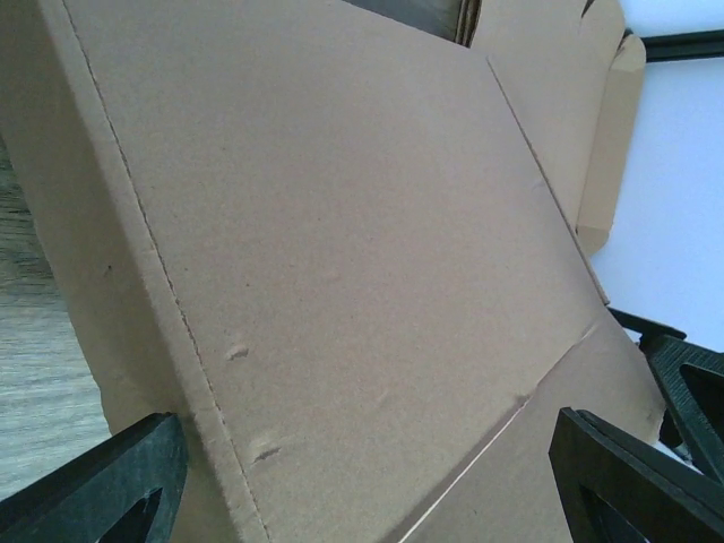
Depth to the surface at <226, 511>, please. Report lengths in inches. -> I'd estimate 3.6 in.
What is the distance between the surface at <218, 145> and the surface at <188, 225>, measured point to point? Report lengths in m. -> They're about 0.028 m apart.
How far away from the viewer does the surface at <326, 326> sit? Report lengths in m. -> Around 0.127 m.
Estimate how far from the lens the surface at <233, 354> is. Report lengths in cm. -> Roughly 10.4 cm from the viewpoint.
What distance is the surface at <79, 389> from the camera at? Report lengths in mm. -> Roughly 183 mm.
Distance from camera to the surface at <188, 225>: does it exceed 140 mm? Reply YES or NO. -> NO.
